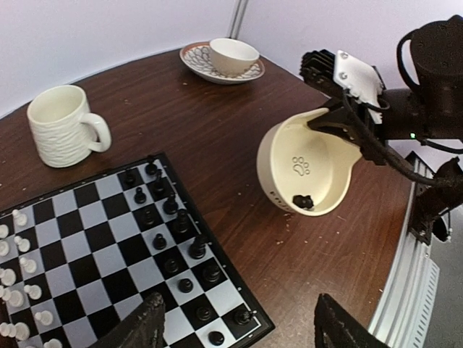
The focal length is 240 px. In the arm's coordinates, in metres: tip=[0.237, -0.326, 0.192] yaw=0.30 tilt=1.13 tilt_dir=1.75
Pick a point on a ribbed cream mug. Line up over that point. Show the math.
Ribbed cream mug: at (66, 130)
Spot straight below the gripper: (202, 332)
Error right in the image ≈ -0.208 m
Error up in the image ≈ 0.197 m
Image right, in the arm's axes = (cos(yaw), sin(yaw)) = (cos(0.30), sin(0.30)) = (0.955, 0.296)
Image up, in the arm's axes = (-sin(yaw), cos(yaw)) = (-0.296, 0.955)
Move = error right × image right + error up × image up = -0.208 × (0.955, 0.296) + 0.197 × (-0.296, 0.955) = (-0.257, 0.127) m
Target = tip + move = (0.237, -0.326) + (-0.257, 0.127) = (-0.020, -0.199) m
Distance to move = √((-0.257)² + 0.127²) = 0.287 m
Lined up before the move (within 0.02 m)? 0.287 ≥ 0.02, so no
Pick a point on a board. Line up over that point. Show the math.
Board: at (100, 264)
Spot straight below the gripper: (202, 332)
Error right in the image ≈ -0.119 m
Error up in the image ≈ 0.056 m
Image right, in the arm's axes = (cos(yaw), sin(yaw)) = (cos(0.30), sin(0.30)) = (0.955, 0.296)
Image up, in the arm's axes = (-sin(yaw), cos(yaw)) = (-0.296, 0.955)
Move = error right × image right + error up × image up = -0.119 × (0.955, 0.296) + 0.056 × (-0.296, 0.955) = (-0.130, 0.018) m
Target = tip + move = (0.237, -0.326) + (-0.130, 0.018) = (0.107, -0.308) m
Distance to move = √((-0.130)² + 0.018²) = 0.131 m
Lined up before the move (within 0.02 m)? 0.131 ≥ 0.02, so no
